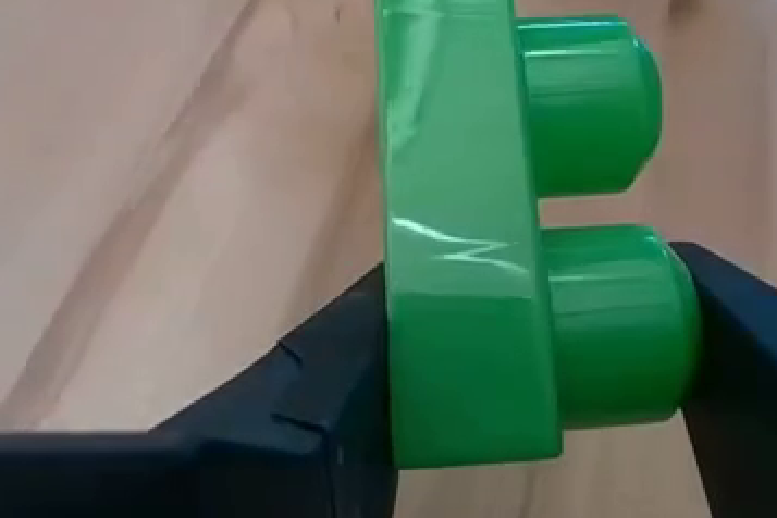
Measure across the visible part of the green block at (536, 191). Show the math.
Actual size ≈ 5.3 cm
Edges: (529, 20), (549, 455)
Size in pixels = √((549 - 529)² + (455 - 20)²) = 435 px
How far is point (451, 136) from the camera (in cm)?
8.0
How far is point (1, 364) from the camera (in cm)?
14.8
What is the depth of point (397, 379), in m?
0.071
